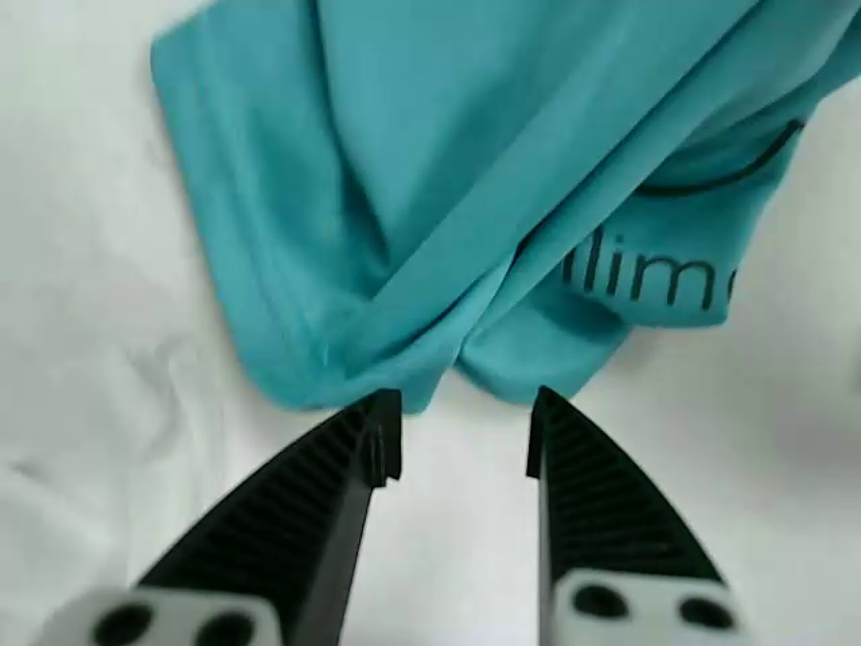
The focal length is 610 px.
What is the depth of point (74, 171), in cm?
19.3
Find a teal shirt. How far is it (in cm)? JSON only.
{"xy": [443, 176], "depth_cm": 18.1}
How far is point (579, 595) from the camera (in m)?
0.07
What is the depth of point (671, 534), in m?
0.09
